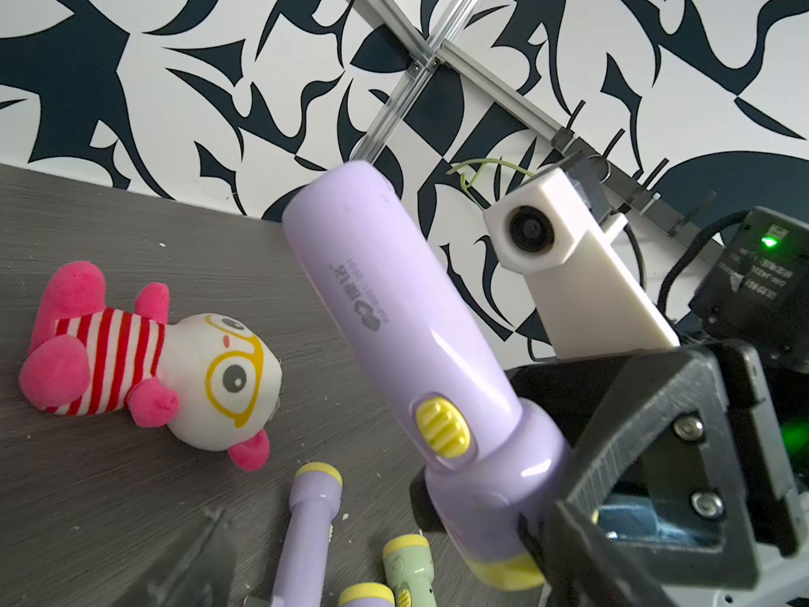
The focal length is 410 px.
Question: Edge to edge, how wide is the ribbed yellow switch at (443, 426)?
Answer: 12 mm.

Question: What distance separates the ribbed yellow switch at (443, 426) from the camera?
Answer: 110 mm.

